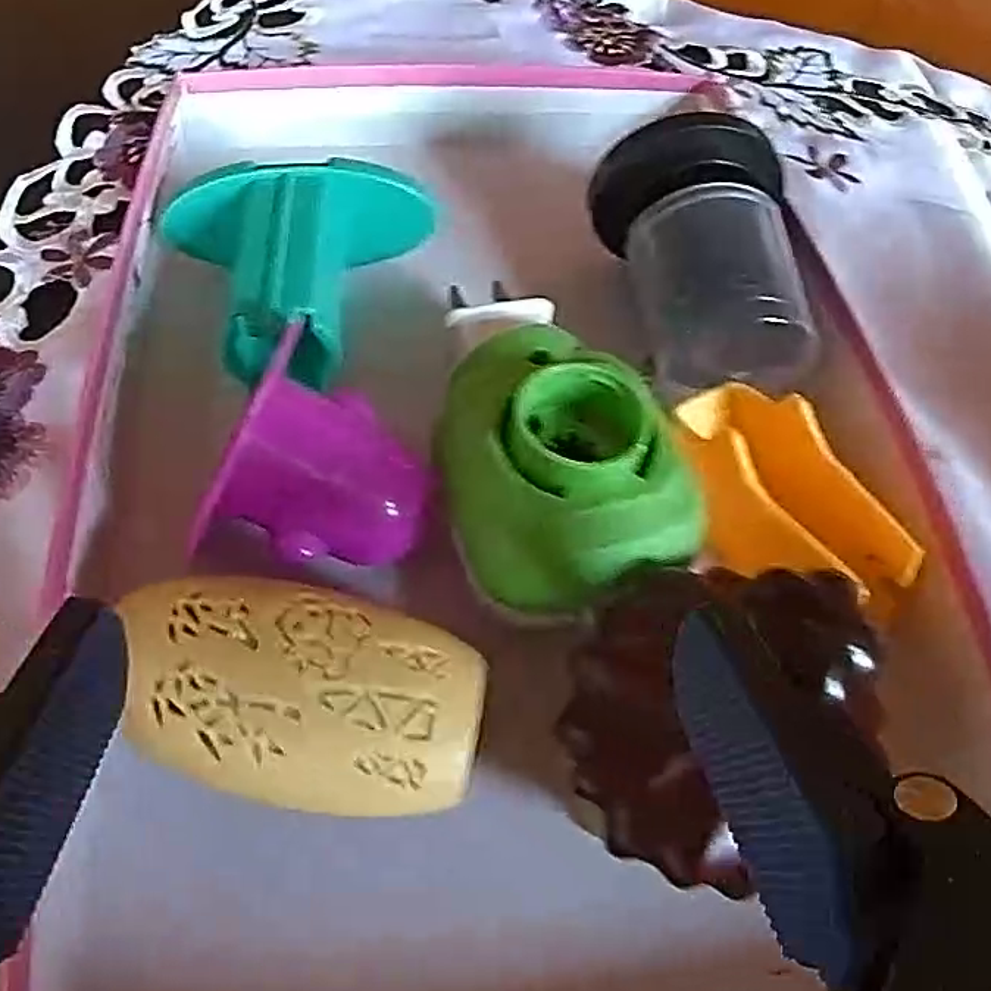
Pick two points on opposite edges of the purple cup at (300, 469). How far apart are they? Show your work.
True span ~ 4.4 cm
Opposite edges: (232, 435), (424, 531)
Apparent span = sqrt((424 - 232)**2 + (531 - 435)**2) = 215 px
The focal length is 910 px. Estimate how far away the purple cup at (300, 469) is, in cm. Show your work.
Depth = focal length * true span / apparent span = 910 * 4.4 / 215 = 18.6 cm
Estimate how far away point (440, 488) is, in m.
0.188
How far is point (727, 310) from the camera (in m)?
0.204
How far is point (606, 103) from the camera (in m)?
0.298
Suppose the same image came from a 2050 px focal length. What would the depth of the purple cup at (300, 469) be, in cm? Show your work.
Depth = focal length * true span / apparent span = 2050 * 4.4 / 215 = 42.0 cm
